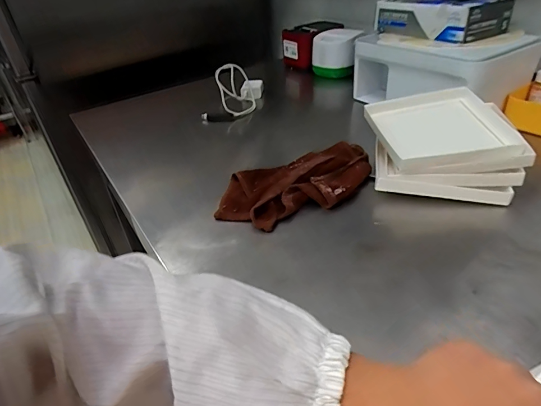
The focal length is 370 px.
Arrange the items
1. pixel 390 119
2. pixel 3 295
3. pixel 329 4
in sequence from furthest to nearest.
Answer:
1. pixel 329 4
2. pixel 390 119
3. pixel 3 295

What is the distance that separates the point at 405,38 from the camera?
0.774 metres

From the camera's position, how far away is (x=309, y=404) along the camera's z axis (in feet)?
0.715

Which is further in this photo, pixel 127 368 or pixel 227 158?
pixel 227 158

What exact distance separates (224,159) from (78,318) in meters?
1.223

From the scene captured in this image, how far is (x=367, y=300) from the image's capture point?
408 mm

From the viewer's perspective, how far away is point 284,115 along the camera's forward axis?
128.4cm

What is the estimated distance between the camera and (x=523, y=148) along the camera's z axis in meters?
0.513

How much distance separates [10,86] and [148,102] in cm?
176.6

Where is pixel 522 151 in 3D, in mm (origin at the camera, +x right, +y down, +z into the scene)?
(348, -71, 511)

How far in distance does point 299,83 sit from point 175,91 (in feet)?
1.252

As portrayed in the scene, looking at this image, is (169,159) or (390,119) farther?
(169,159)

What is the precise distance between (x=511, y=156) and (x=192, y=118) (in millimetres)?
945

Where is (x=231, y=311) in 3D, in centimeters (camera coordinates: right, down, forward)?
(-2.5, 7.0, 23.8)

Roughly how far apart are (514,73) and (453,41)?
0.428 ft

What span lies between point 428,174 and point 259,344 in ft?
1.319

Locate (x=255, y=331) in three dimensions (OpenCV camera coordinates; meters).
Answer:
(-0.010, 0.082, 0.235)

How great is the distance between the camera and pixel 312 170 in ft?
1.949

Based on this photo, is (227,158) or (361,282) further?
(227,158)

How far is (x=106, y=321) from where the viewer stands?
24.3 cm

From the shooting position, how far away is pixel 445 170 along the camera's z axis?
526 millimetres

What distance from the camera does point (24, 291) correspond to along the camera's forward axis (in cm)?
22.5

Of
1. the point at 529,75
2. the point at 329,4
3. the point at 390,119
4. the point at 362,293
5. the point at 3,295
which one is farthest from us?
the point at 329,4
